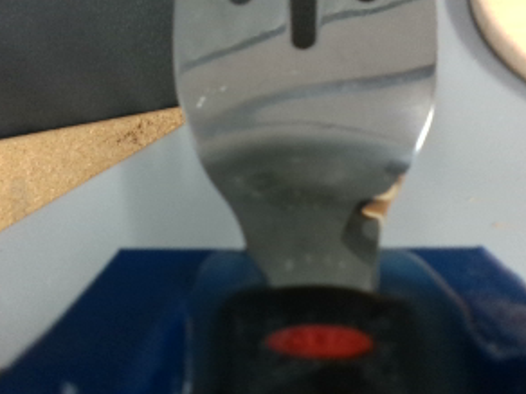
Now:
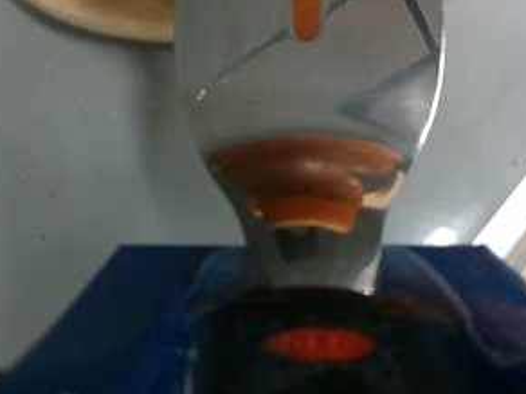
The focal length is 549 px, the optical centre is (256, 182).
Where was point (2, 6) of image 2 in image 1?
[463, 56]
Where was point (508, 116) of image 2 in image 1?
out of view
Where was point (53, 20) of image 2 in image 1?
[509, 78]
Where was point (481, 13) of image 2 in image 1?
out of view
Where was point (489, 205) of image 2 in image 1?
out of view
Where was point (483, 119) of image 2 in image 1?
out of view
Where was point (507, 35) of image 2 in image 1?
out of view
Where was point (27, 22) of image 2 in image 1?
[485, 74]
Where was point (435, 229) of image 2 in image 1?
out of view
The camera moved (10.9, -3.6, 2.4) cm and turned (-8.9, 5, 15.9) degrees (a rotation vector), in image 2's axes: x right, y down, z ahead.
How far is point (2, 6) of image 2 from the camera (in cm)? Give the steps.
In image 1: (463, 56)
Lens distortion: small
With the camera's turn undone = (463, 56) rotated by (8.9, -5, -15.9) degrees = (365, -80)
Parallax in x = 365 − 2 = 363 px
Pixels from centre = 365 − 256 = 109 px
Depth = (focal length × move right − pixels from centre × move ahead) ÷ parallax = (549 × 10.9 − 109 × 2.4) ÷ 363 = (5984.1 − 261.6) ÷ 363 = 5722.5 ÷ 363 = 15.8 cm
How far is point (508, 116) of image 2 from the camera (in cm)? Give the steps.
In image 1: out of view, so can't triangulate
Depth by eye ≈ 14.4 cm
